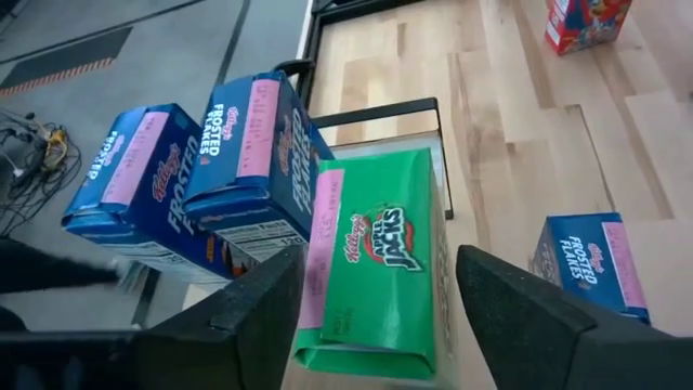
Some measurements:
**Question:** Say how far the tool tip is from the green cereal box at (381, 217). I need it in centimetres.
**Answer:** The gap is 1.4 cm.

